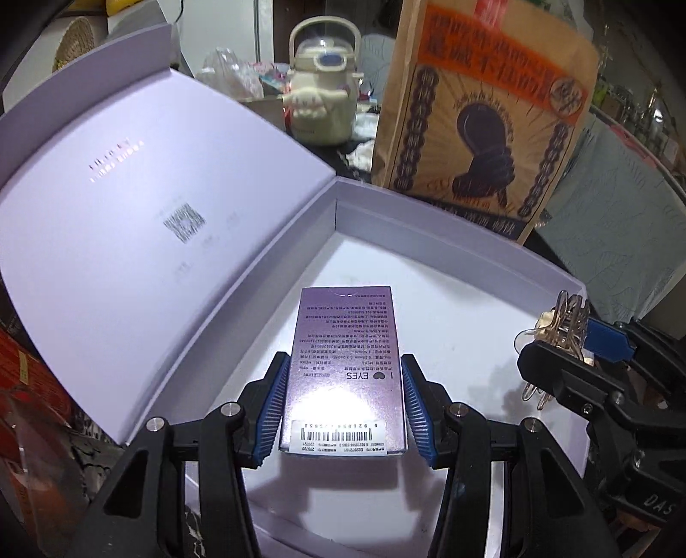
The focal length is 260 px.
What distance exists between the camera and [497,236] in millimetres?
164

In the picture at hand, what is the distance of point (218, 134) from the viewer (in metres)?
0.15

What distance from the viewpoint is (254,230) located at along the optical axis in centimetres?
14.1

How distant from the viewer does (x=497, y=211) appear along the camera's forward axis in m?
0.19

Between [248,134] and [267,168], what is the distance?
0.04 meters

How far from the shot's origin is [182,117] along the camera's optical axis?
0.448 ft

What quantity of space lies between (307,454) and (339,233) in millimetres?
182

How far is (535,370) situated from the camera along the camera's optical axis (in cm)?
8.2

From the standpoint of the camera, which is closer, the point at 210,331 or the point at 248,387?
the point at 248,387

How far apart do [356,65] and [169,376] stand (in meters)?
0.38

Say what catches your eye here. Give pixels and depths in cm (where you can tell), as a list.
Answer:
- small purple carton (345, 326): 12.5 cm
- open lavender box (450, 292): 19.9 cm
- handle (356, 37)

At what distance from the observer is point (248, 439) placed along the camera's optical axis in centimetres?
6.6

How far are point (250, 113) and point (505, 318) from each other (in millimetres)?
267

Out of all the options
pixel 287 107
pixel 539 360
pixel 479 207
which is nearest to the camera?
pixel 539 360

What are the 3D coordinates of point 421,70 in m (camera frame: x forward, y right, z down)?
(0.112, 0.048, -0.133)

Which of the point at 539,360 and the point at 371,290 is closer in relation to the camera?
the point at 539,360

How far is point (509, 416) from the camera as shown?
141mm

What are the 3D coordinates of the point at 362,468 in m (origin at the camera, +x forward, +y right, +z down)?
(0.126, 0.011, 0.101)
